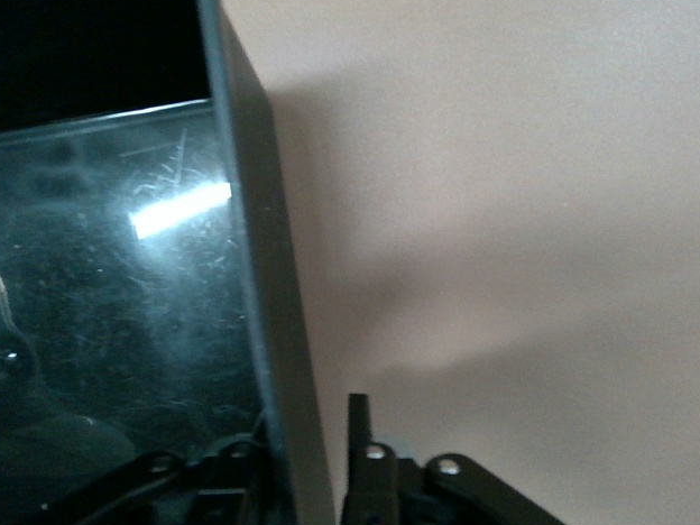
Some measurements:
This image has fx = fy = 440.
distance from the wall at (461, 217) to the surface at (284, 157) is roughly 9 cm
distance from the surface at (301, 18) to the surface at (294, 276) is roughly 12 cm
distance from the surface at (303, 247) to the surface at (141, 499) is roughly 12 cm
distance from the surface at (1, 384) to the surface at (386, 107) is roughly 23 cm
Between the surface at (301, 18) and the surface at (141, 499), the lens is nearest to the surface at (141, 499).
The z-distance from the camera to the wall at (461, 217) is 20 cm.
